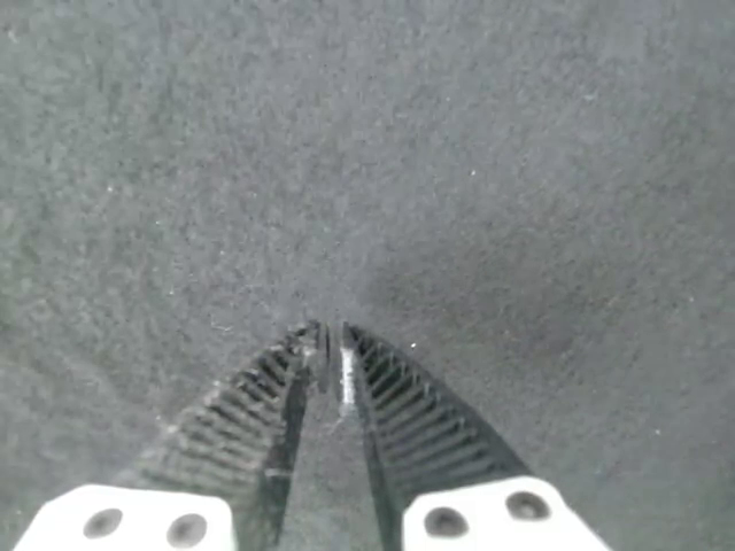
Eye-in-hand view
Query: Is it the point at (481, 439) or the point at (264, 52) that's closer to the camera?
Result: point at (481, 439)
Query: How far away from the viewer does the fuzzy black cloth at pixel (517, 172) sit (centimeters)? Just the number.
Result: 12.5
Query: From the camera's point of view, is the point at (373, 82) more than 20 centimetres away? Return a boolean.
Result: False
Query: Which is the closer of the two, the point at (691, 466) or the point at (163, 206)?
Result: point at (163, 206)
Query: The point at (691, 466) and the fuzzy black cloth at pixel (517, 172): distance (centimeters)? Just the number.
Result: 10.9
